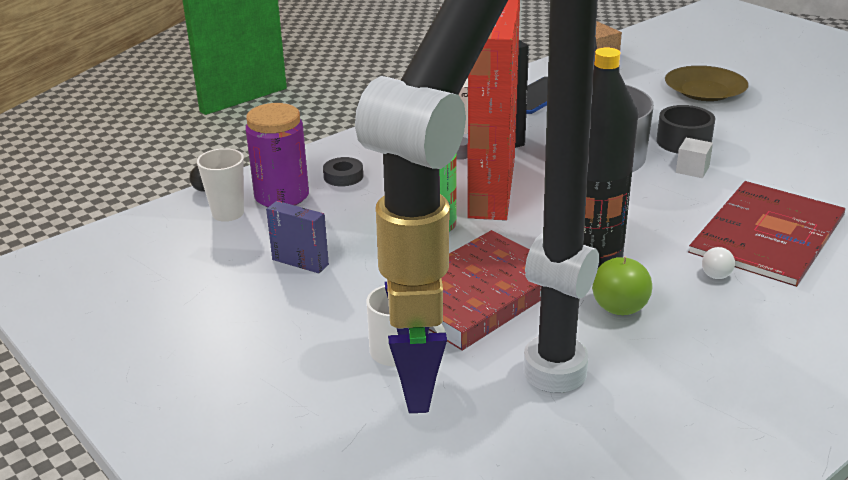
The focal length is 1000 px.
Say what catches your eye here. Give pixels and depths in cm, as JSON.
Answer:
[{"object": "book", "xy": [770, 231], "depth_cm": 142.2}, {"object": "ball", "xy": [718, 263], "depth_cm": 131.8}]

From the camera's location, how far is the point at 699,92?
184.8 centimetres

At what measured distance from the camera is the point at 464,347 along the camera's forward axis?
122.6cm

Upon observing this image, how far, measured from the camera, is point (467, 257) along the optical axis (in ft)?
4.425

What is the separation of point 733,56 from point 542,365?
1.111m

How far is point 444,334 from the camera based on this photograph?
80.9 centimetres

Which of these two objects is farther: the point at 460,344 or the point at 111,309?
the point at 111,309

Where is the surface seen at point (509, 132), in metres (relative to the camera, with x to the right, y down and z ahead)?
(0.121, -0.152, 1.405)

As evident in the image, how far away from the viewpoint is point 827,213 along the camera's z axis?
1.461 metres

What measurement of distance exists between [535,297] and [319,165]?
0.508m

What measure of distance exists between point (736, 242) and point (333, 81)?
2.775 metres

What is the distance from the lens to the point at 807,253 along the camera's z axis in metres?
1.372

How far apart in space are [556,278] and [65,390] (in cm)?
59.1

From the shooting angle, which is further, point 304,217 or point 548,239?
point 304,217

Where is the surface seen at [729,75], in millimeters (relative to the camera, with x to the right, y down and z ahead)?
(578, -311, 1884)

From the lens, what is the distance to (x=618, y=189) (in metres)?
1.273

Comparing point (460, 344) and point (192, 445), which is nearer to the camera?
point (192, 445)

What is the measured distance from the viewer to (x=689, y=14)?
2.211 meters
